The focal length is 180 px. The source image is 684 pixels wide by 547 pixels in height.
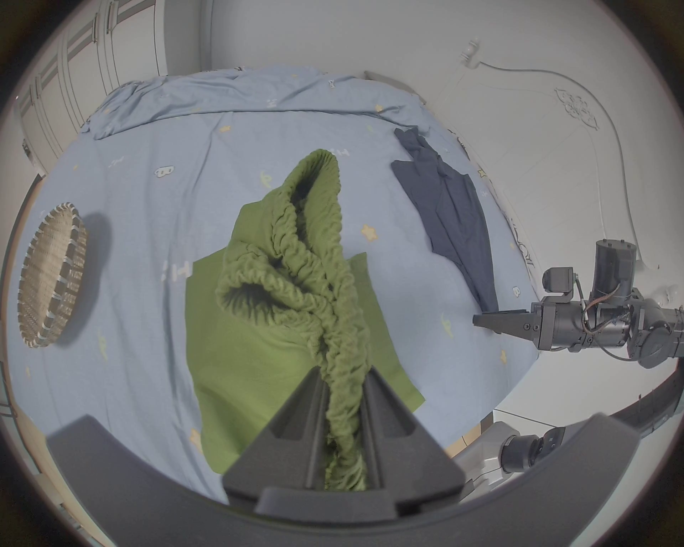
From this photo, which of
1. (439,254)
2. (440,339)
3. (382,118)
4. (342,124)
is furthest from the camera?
(382,118)

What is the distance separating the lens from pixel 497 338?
1.155 ft

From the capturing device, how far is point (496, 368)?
0.322 metres

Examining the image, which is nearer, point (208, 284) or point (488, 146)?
point (208, 284)

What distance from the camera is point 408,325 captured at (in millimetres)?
298

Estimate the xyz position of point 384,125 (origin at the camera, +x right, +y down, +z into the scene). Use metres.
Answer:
(0.154, -0.534, 0.547)

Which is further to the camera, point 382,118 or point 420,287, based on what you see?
point 382,118

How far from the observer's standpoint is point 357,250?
1.054 ft

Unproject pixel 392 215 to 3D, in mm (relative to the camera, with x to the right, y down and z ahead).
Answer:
(109, -126, 380)

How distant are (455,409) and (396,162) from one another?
605 mm

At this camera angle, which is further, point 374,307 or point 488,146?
point 488,146

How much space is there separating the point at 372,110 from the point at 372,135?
0.166 meters

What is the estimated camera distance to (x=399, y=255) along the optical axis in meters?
0.345

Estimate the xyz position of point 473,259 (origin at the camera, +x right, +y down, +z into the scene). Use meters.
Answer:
(0.326, -0.036, 0.395)

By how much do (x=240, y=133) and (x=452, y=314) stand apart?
0.641 meters

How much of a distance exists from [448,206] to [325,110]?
1.599ft

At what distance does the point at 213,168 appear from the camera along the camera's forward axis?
29.7cm

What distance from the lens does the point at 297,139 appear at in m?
0.391

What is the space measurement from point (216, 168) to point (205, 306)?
11.35 inches

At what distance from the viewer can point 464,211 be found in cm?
47.2

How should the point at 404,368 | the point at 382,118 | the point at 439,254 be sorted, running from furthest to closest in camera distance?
the point at 382,118, the point at 439,254, the point at 404,368

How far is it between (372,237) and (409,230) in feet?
0.331

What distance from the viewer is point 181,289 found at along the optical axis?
0.215m
